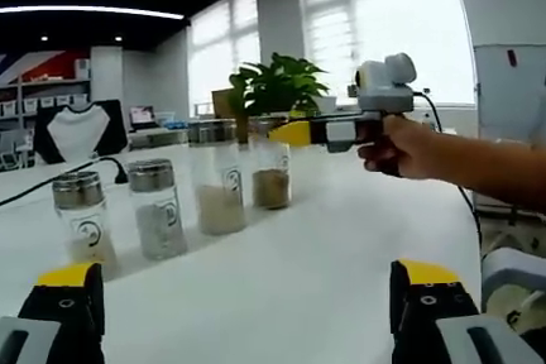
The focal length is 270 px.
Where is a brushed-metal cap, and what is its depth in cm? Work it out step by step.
Position in the image: (148, 176)
Opposite edges: (151, 159), (151, 191)
Size in pixels = 191 - 159 = 32 px
Real size: about 2.8 cm
Depth = focal length * real size / size in pixels = 270 * 2.8 / 32 = 23.6 cm
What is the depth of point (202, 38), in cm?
391.5
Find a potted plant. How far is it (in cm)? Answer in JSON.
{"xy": [286, 85], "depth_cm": 94.5}
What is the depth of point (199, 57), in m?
4.035
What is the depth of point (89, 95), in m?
4.252
